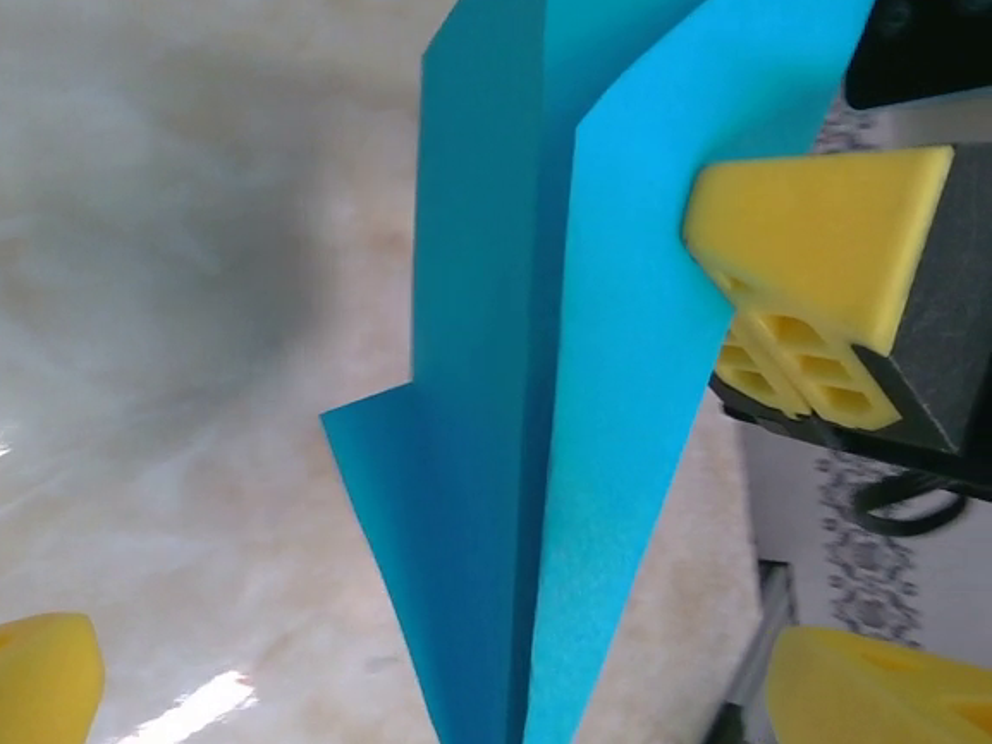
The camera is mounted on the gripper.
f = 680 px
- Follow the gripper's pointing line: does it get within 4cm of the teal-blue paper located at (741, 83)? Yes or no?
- no
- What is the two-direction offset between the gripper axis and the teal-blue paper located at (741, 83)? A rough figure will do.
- 5cm right, 7cm up
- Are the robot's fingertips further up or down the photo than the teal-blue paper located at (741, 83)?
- down
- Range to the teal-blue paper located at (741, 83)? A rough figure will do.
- 10cm
